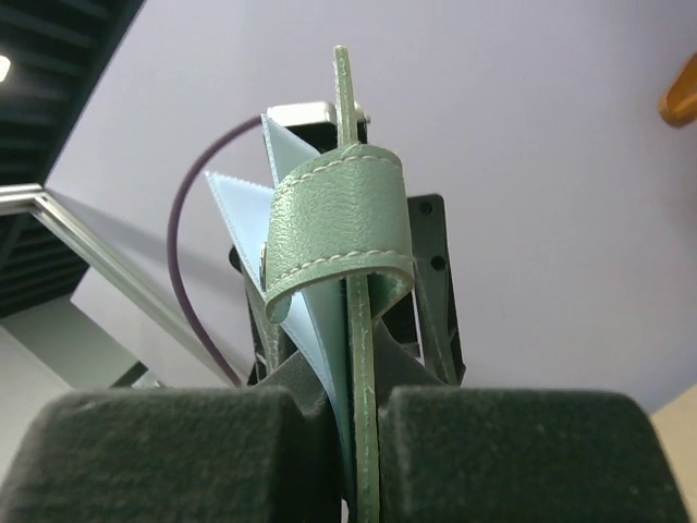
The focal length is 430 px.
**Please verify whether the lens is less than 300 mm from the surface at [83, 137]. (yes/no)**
no

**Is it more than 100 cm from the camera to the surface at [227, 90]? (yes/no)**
no

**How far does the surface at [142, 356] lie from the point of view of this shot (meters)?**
Depth: 1.014 m.

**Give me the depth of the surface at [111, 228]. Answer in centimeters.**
70.9 cm or so.

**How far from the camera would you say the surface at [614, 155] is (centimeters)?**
The camera is 54.3 cm from the surface at [614, 155].

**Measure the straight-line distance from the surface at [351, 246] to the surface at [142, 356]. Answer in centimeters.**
About 108.7 cm.

